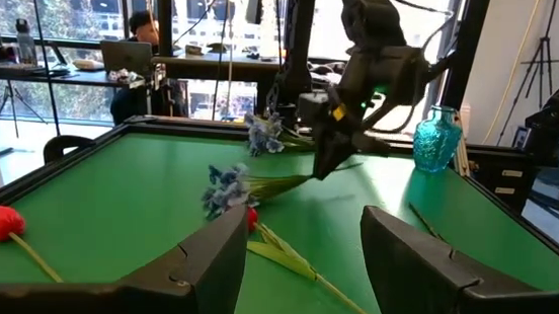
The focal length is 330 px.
- Camera-to-spot at <531, 85> range in centimeters?
- 321.3 cm
- Tell me if the desk near <87, 77> is farther away than the spot at <293, 3>.
- Yes
- Checking: how far is the spot at <306, 308> from my camera right now in centimeters?
- 31.2 cm
- Tell me the distance between the camera and the spot at <475, 271>. Report lengths in centimeters.
- 6.4 cm
- Where along the depth axis is the spot at <546, 178>, counting from the camera in centimeters?
- 264.5 cm
- the depth at the spot at <235, 140> in centimeters?
- 76.1 cm
- How far is the spot at <104, 237> from me, looking through this camera in centimeters?
- 38.4 cm
